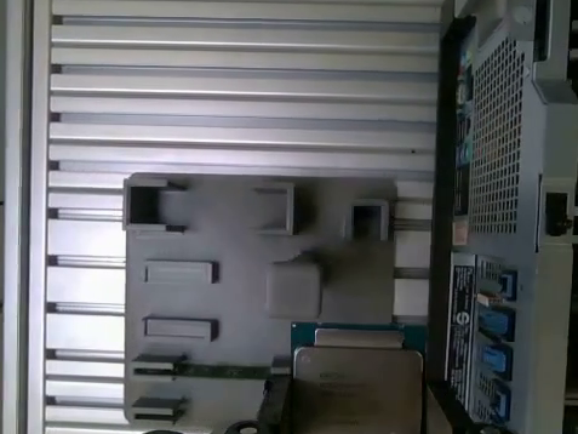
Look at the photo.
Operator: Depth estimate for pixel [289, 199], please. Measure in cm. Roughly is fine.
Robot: 35
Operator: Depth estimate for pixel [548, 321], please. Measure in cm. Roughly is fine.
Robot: 21
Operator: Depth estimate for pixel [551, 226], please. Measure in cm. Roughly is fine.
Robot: 21
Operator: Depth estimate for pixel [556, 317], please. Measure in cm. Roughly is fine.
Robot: 21
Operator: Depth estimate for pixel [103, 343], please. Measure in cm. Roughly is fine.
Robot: 41
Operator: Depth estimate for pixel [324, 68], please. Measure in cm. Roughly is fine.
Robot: 40
